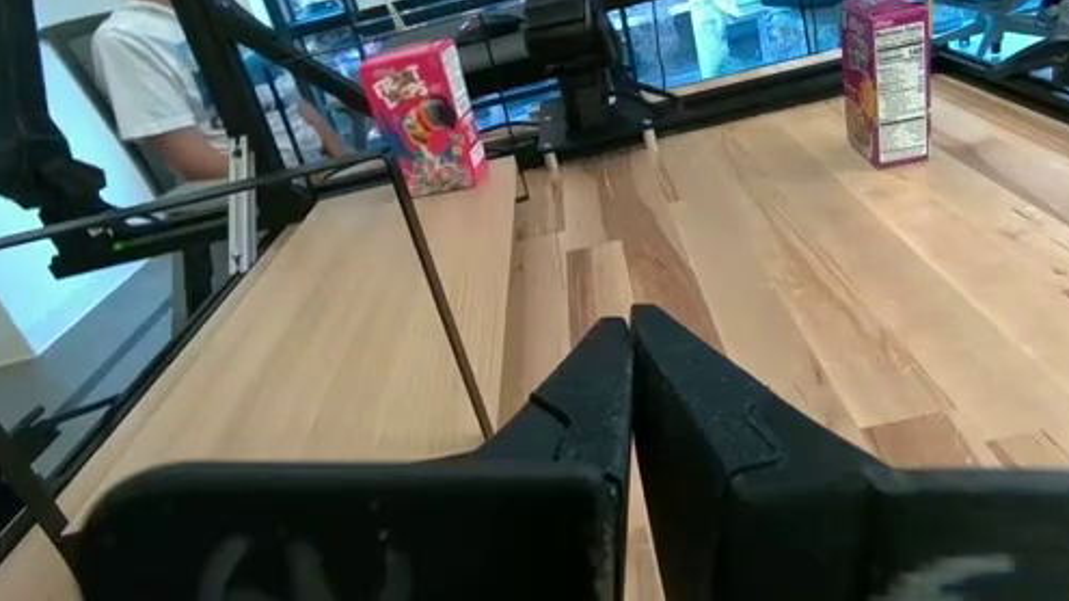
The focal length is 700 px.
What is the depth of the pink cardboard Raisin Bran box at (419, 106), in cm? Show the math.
Real span: about 12.4 cm
Edges: (404, 49), (442, 191)
Span in the image = sqrt((442 - 404)^2 + (191 - 49)^2) = 147 px
Distance from the camera = focal length * real span / span in the image = 700 * 12.4 / 147 = 59.0 cm
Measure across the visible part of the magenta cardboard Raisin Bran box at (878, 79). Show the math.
Real span: about 6.7 cm
Edges: (845, 80), (927, 78)
Span in the image = sqrt((927 - 845)^2 + (80 - 78)^2) = 82 px
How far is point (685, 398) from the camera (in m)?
0.073
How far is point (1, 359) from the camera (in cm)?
284.1
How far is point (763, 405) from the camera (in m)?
0.071
